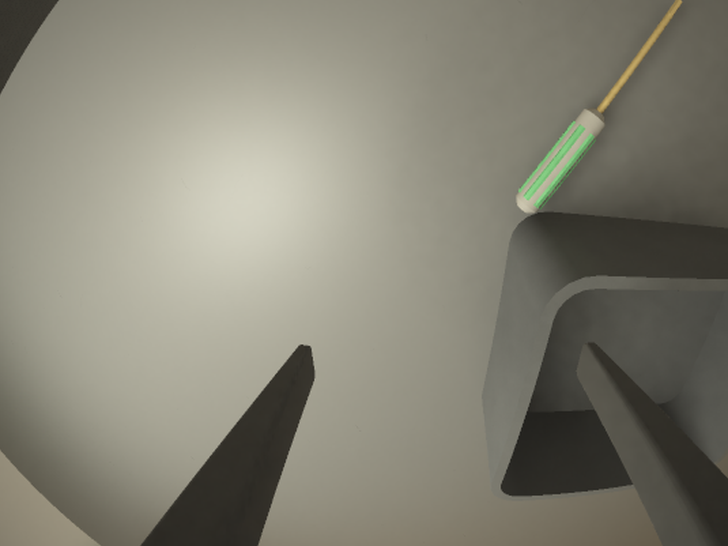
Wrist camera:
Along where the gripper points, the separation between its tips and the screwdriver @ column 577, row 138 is 6 cm.
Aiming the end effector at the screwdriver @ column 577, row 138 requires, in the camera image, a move up.
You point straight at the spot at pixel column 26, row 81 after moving 27 cm left and 12 cm up.
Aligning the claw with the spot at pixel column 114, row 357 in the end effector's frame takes 24 cm left and 9 cm down.
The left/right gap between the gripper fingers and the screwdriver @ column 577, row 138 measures 6 cm right.
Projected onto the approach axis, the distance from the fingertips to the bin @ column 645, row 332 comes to 7 cm.
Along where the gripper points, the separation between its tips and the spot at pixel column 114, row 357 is 9 cm.
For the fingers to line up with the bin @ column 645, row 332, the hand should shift 12 cm right.
